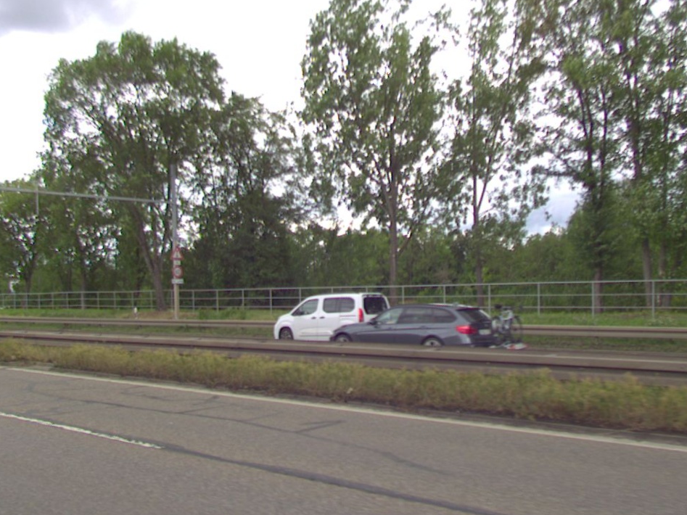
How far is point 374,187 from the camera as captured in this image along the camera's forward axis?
38450mm

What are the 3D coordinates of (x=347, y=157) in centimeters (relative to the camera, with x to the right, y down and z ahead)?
(18, -450, 3393)

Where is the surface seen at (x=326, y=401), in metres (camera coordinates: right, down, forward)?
(-0.25, 2.08, 10.64)

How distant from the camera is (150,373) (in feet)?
45.8

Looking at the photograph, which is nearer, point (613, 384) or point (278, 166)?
point (613, 384)

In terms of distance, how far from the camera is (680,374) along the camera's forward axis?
835 cm

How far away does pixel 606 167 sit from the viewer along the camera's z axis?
30574 mm

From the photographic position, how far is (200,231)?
47.8 metres

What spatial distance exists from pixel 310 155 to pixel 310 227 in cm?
581

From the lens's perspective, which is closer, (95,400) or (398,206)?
(95,400)

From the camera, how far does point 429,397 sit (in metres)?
9.85

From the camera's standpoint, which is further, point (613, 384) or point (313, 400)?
point (313, 400)

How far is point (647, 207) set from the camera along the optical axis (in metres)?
27.4

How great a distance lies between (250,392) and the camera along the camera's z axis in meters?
11.6

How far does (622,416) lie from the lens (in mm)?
8238

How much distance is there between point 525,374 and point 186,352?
296 inches

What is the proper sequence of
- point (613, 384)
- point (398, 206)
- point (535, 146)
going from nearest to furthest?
1. point (613, 384)
2. point (535, 146)
3. point (398, 206)

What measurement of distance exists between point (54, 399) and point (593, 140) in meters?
24.6

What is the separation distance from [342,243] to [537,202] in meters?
14.9

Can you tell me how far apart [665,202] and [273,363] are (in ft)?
70.9

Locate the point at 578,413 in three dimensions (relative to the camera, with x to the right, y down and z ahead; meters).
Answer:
(2.78, 1.79, 8.53)

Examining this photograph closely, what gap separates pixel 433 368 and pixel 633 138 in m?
22.1

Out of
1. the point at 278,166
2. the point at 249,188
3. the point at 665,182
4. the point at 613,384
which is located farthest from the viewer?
the point at 249,188
